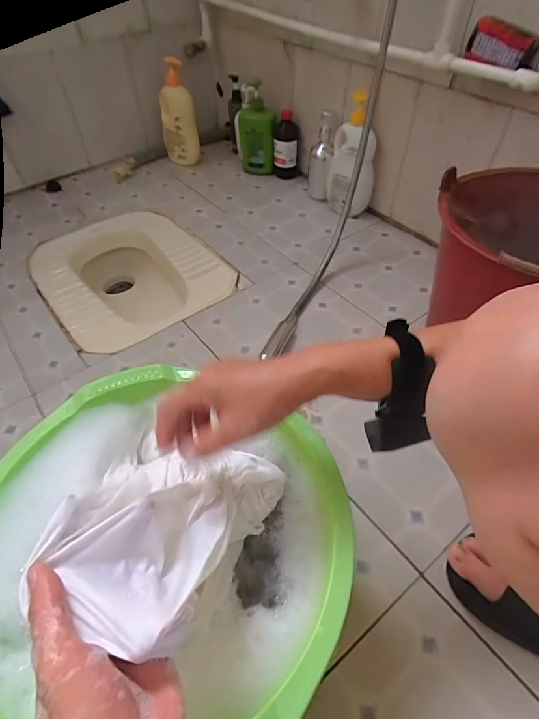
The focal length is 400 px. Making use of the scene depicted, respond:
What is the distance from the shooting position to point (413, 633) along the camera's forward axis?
467mm

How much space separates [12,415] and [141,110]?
1057 mm

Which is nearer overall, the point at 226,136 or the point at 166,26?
the point at 166,26

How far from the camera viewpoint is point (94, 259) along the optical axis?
105.6 centimetres

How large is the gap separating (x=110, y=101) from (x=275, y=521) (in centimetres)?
128.2

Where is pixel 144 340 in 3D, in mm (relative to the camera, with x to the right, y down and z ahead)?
(-244, -36, 791)

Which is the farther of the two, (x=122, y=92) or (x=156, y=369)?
(x=122, y=92)

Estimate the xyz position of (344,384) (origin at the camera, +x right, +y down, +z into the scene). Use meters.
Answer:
(0.062, 0.021, 0.335)

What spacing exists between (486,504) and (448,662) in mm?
352

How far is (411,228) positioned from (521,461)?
3.062ft

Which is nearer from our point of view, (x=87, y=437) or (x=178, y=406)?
(x=178, y=406)

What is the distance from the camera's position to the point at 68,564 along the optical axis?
0.896ft

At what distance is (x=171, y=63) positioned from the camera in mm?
1021

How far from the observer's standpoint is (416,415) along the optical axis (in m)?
0.348

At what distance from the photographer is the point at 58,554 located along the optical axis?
0.893ft

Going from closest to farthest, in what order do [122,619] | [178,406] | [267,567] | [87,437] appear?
[122,619]
[178,406]
[267,567]
[87,437]

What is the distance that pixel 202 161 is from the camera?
1.257m

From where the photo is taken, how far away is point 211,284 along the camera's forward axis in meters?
0.891

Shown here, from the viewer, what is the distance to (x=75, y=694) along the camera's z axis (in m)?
0.211

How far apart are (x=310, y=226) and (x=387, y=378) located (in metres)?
0.785

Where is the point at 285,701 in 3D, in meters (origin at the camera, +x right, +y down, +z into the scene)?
(0.012, 0.249, 0.294)

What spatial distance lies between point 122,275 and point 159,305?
12.8 cm

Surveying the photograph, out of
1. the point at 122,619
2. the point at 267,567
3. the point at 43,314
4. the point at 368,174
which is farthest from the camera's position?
the point at 368,174
